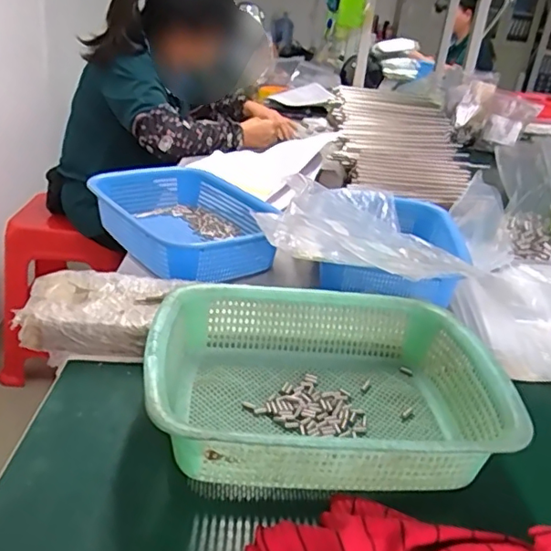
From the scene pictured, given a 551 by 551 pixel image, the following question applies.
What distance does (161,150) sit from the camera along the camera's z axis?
1.211m

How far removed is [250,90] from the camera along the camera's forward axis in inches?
74.12

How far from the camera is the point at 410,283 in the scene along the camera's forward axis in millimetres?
694

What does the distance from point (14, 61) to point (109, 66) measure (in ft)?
2.309

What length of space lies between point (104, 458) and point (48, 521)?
2.58 inches

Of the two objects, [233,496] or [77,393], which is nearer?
[233,496]

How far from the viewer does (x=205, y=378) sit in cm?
53.8

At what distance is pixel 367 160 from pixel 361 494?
864mm

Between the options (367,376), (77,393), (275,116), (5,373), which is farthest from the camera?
(5,373)

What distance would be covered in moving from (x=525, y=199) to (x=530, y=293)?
224 mm

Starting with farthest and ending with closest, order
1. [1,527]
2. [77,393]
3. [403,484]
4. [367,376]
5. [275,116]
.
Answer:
[275,116], [367,376], [77,393], [403,484], [1,527]

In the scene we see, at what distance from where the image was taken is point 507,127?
60.84 inches

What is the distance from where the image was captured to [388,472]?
417mm

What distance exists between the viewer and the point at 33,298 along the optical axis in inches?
22.77

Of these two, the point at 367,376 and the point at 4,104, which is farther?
the point at 4,104

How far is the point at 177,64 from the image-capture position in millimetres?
1374

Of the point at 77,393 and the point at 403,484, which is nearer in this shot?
the point at 403,484

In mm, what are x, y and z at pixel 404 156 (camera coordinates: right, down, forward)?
(275, -254, 1186)

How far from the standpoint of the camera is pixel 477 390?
1.654 ft

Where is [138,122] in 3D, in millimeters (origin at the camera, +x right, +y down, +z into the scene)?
(-298, -331, 1206)

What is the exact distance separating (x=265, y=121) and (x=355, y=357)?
0.929 m

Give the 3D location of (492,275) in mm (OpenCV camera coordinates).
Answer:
(321, 1, 824)

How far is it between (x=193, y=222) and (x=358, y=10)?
1.036 m
